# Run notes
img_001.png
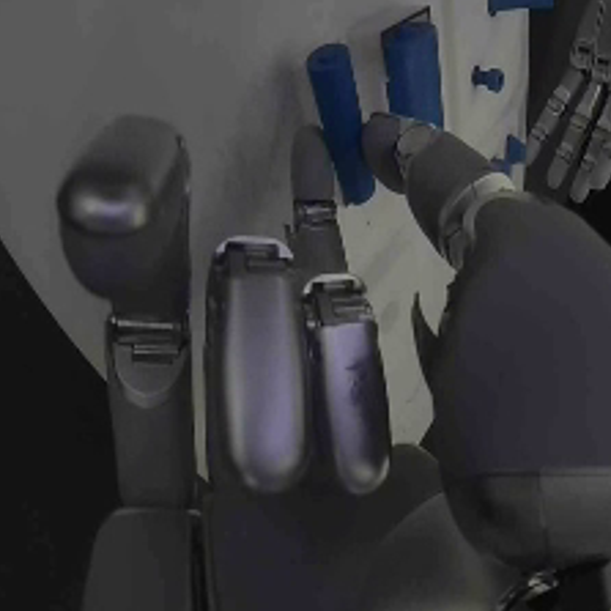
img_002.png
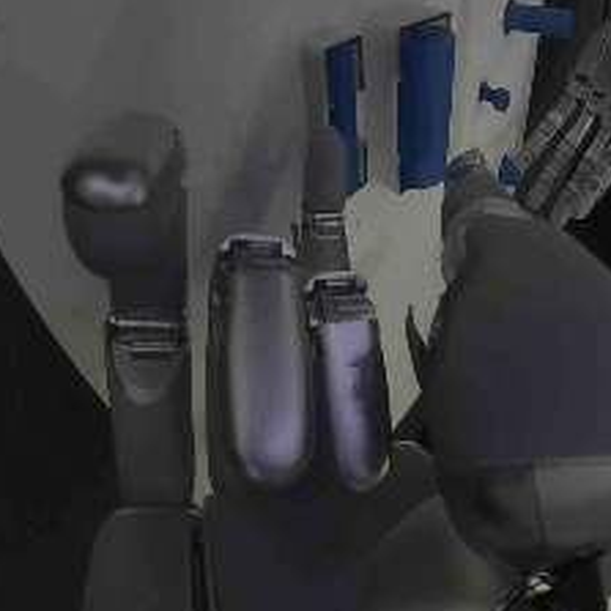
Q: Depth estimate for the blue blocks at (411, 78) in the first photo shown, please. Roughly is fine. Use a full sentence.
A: By my estimate, the blue blocks at (411, 78) in the first photo shown is 0.15 m from the camera.
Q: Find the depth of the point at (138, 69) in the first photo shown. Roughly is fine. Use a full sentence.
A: The point at (138, 69) in the first photo shown lies at roughly 0.11 m from the camera.
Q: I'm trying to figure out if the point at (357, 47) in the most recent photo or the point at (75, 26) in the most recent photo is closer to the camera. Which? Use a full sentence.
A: Between the point at (357, 47) in the most recent photo and the point at (75, 26) in the most recent photo, the lens is nearest to the point at (75, 26) in the most recent photo.
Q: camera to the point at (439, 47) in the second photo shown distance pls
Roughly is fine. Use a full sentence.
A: Seen from the camera, the point at (439, 47) in the second photo shown lies at a depth of 0.16 m.
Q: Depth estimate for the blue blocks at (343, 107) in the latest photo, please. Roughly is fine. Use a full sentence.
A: The range from the camera to the blue blocks at (343, 107) in the latest photo is 0.16 m.
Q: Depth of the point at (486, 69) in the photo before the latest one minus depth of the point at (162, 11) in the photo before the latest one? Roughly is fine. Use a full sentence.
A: From the viewpoint, the point at (486, 69) in the photo before the latest one is farther than the point at (162, 11) in the photo before the latest one by approximately 0.13 m.
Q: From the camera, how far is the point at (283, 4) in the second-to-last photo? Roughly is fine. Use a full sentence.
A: The camera's distance to the point at (283, 4) in the second-to-last photo comes out to 0.13 m.
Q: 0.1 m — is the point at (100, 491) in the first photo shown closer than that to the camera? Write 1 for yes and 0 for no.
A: 0
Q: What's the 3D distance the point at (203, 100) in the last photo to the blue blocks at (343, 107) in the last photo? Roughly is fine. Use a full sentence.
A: Between the point at (203, 100) in the last photo and the blue blocks at (343, 107) in the last photo, the distance is 0.07 m.
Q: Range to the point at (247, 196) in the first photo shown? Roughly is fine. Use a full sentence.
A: The depth of the point at (247, 196) in the first photo shown is 0.16 m.
